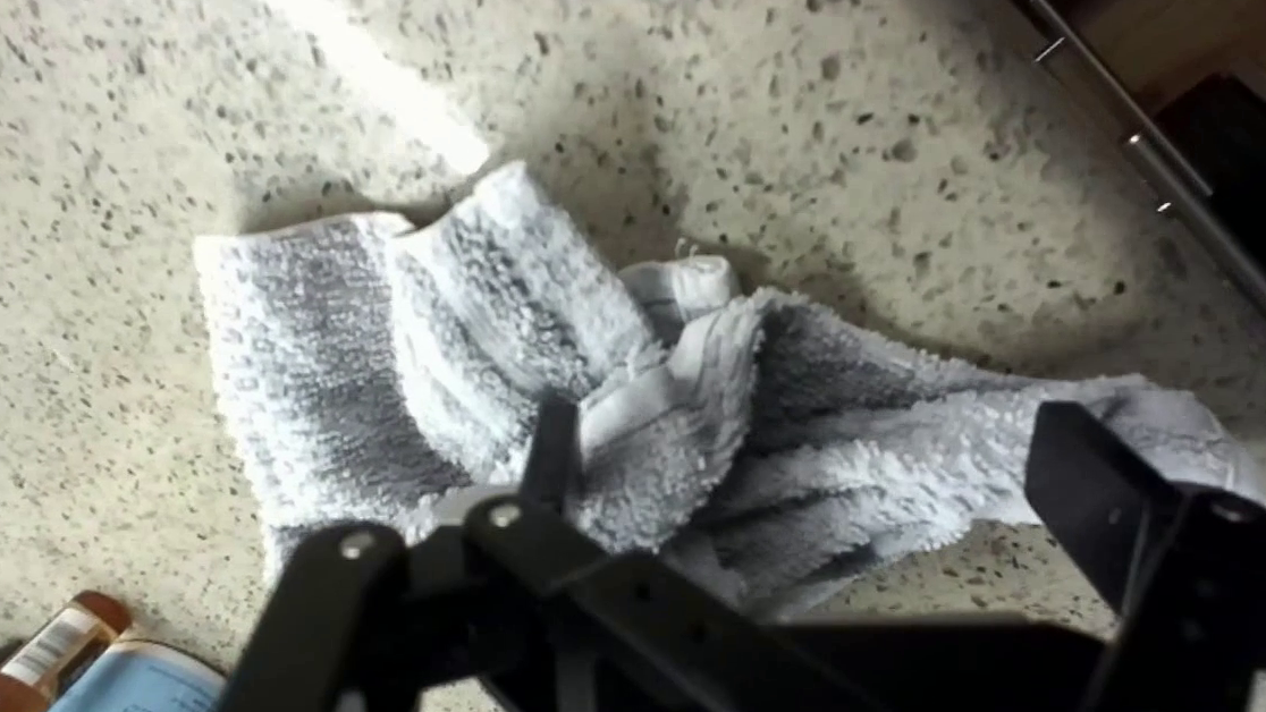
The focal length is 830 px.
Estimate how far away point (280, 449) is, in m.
0.211
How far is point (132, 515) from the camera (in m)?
0.302
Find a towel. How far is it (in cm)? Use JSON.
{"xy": [803, 450], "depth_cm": 19.0}
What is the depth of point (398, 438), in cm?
21.7
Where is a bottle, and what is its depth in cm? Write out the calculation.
Pixel: (17, 694)
Edge pixels: (29, 639), (70, 680)
Apparent size = √((70 − 29)² + (680 − 639)²) = 58 px
Physical size ≈ 2.2 cm
Distance = focal length × physical size ÷ apparent size = 830 × 2.2 ÷ 58 = 31.5 cm
